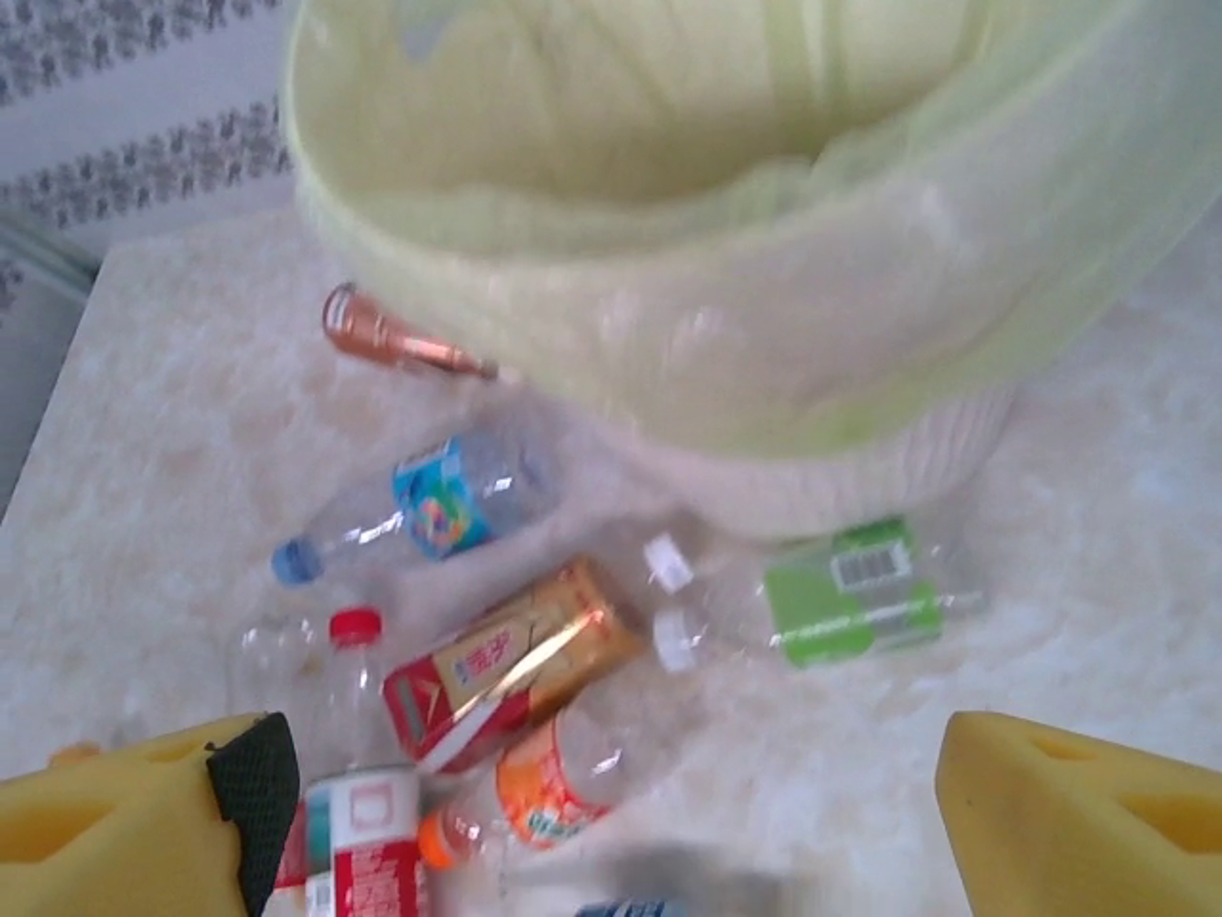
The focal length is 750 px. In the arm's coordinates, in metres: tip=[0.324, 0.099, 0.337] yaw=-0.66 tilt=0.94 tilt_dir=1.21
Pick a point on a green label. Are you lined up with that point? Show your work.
Green label: pixel (821, 587)
Where the gripper would land if lowered straight down: (857, 796)
Offset right in the image ≈ 0.001 m
Offset up in the image ≈ 0.090 m
Image right, in the arm's axes = (cos(yaw), sin(yaw)) = (cos(-0.66), sin(-0.66)) = (0.790, -0.613)
Image up, in the arm's axes = (-sin(yaw), cos(yaw)) = (0.613, 0.790)
Move = offset right * image right + offset up * image up = 0.001 * (0.790, -0.613) + 0.090 * (0.613, 0.790) = (0.056, 0.070) m
New position = tip + move = (0.324, 0.099) + (0.056, 0.070) = (0.380, 0.169) m
Distance to move = sqrt(0.056^2 + 0.070^2) = 0.090 m
Lined up (within 0.02 m)? 0.090 >= 0.02, so no
